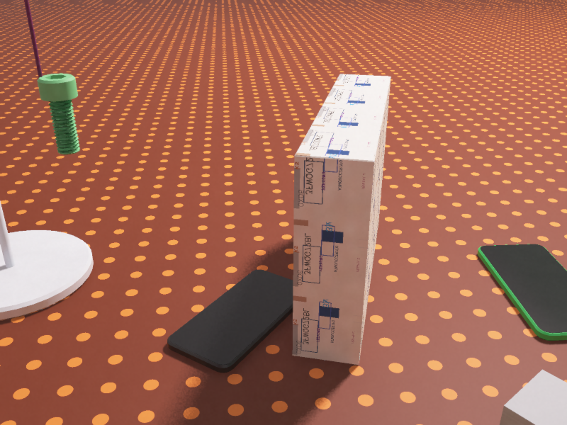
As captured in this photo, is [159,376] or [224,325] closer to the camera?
[159,376]

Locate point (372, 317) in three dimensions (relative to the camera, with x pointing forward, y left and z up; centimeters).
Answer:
(52.9, -8.3, -9.8)

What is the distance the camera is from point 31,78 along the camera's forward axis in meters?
1.383

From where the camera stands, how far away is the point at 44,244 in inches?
24.55

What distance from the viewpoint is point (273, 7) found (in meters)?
2.682

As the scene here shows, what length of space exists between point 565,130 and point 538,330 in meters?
0.647

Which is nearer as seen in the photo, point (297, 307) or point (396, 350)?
point (297, 307)

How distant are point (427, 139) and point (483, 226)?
1.050 feet

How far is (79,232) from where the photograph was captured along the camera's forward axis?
678mm

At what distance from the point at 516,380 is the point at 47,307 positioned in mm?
422

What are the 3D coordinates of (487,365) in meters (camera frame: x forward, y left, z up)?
(0.471, -0.168, -0.127)

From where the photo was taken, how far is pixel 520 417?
356 millimetres

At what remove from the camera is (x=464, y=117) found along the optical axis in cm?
110.0

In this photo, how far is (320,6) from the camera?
273.4 centimetres

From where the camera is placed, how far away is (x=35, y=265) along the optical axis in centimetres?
58.4

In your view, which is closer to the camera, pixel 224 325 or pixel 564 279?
pixel 224 325

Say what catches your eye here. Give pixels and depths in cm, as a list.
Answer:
- phone (235, 321): 51.0 cm
- box (338, 218): 41.6 cm
- bolt (61, 109): 39.7 cm

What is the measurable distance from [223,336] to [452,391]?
192 mm
